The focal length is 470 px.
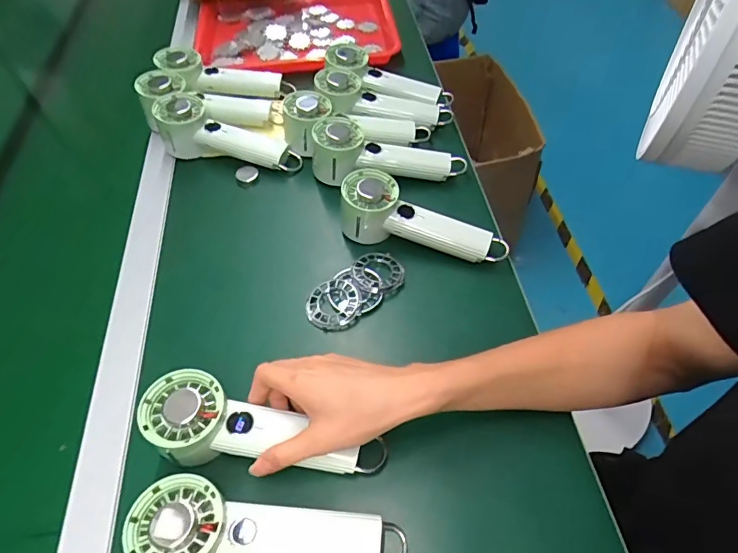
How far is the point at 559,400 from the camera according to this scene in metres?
0.391

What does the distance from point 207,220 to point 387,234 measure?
0.747ft

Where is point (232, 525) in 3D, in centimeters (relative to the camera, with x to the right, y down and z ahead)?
(-9.8, 18.2, 35.4)

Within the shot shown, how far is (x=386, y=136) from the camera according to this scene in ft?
2.035

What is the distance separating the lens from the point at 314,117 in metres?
0.602

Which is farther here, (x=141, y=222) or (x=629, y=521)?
(x=141, y=222)

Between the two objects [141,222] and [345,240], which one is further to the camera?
[141,222]

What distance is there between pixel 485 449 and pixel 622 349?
14.5cm

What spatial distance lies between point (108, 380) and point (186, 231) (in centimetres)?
18.9

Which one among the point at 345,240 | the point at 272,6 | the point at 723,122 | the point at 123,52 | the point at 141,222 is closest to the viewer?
the point at 723,122

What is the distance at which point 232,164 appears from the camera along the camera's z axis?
65.1 cm

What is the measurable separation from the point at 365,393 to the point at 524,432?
0.157 meters

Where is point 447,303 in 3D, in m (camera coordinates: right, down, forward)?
(0.088, 0.029, 0.515)

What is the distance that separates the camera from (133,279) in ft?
1.795

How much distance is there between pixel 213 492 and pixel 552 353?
0.282 metres

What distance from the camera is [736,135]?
1.221ft

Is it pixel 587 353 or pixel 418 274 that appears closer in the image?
pixel 587 353

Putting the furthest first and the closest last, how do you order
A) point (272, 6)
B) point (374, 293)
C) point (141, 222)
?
1. point (272, 6)
2. point (141, 222)
3. point (374, 293)

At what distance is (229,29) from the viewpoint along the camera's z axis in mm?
854

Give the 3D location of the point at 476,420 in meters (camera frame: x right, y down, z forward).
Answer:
(0.096, 0.129, 0.415)

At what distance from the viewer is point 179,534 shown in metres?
0.325

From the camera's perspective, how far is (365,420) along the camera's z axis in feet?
1.157

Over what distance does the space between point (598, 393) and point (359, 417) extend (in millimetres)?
206
